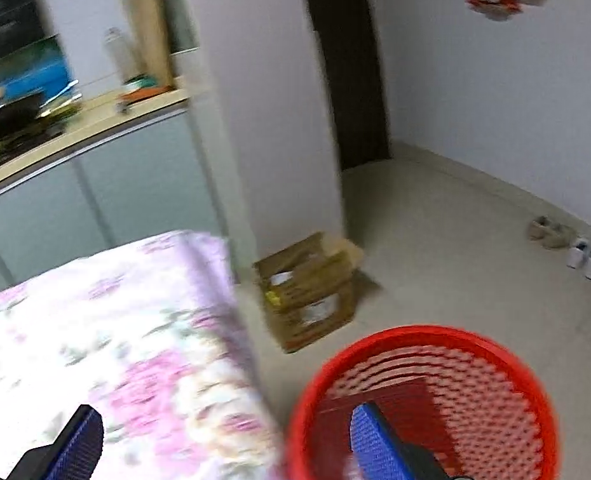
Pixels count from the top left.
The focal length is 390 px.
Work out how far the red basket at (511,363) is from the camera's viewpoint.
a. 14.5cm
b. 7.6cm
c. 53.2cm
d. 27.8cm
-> d.
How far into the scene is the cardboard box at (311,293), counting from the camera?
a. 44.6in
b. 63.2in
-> a.
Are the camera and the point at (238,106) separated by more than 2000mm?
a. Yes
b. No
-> b.
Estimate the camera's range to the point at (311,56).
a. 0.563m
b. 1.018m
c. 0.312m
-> b.
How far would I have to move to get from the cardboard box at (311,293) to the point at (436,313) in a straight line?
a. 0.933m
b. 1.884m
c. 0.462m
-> c.
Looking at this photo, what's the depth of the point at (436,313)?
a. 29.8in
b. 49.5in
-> b.
